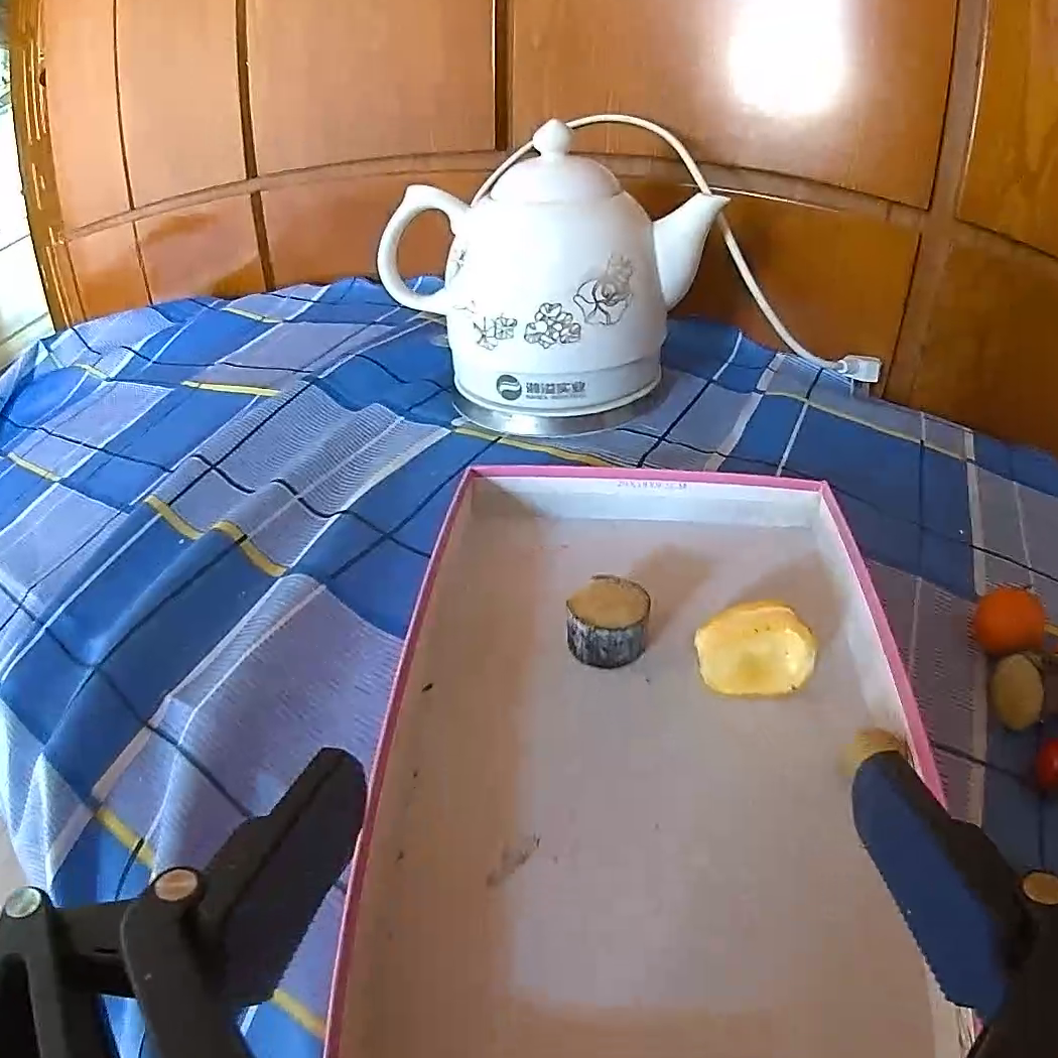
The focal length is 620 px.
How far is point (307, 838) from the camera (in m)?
0.082
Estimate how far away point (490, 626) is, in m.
0.271
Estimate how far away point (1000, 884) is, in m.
0.065
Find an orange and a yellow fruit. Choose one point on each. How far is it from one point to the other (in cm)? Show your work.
Orange: pixel (1007, 621), depth ≈ 25.6 cm
Yellow fruit: pixel (755, 648), depth ≈ 24.0 cm
Gap across the image ≈ 13.6 cm
Depth gap = 25.6 - 24.0 = 1.6 cm
Straight-line distance = √(gap across the image² + depth gap²) = √(13.6² + 1.6²) = 13.7 cm
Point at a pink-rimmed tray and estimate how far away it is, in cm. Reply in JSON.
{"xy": [626, 948], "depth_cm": 17.3}
